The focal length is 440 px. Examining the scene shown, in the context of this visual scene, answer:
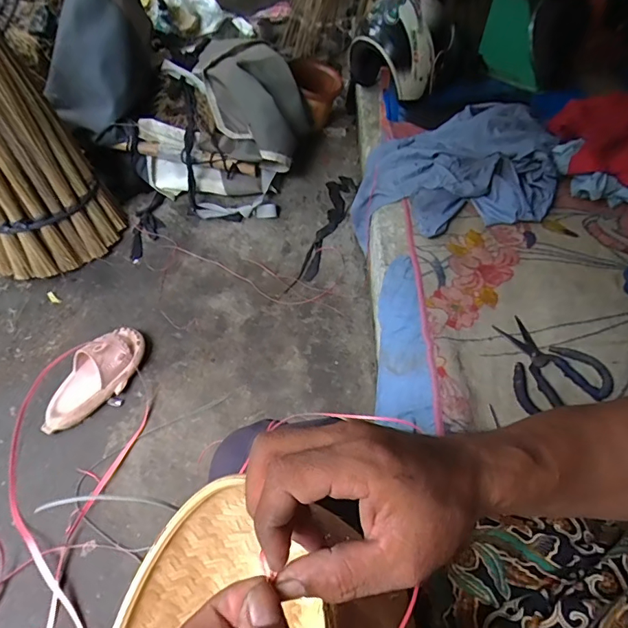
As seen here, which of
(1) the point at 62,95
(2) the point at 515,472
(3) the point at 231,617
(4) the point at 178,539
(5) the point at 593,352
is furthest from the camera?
(1) the point at 62,95

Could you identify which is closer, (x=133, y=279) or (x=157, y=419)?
(x=157, y=419)

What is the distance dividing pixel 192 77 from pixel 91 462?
3.060 ft

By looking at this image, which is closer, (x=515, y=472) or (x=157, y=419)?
(x=515, y=472)

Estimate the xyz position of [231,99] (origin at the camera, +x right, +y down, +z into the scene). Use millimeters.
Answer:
(-205, -530, 1101)

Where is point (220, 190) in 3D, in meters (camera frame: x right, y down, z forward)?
(-0.255, -0.338, 1.219)

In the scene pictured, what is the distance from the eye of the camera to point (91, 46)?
1.03 meters

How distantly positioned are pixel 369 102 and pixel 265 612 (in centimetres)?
119.6

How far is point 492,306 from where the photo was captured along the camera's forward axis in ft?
2.69

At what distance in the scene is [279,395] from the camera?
0.99 metres

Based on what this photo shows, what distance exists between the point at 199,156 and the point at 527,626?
1142 mm

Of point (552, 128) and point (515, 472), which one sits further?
point (552, 128)

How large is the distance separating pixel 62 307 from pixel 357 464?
1135mm

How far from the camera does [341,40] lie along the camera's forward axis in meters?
1.39

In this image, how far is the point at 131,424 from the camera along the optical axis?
947mm

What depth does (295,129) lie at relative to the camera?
1.13 m

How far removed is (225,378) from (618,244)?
0.87m

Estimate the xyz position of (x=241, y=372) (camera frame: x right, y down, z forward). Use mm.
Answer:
(-167, 134, 1027)

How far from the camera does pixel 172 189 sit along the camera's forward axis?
3.977ft

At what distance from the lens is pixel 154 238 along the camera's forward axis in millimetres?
1205

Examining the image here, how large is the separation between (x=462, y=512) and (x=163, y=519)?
748 mm

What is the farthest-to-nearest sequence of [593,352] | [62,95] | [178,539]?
[62,95], [593,352], [178,539]

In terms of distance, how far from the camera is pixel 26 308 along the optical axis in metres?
1.13
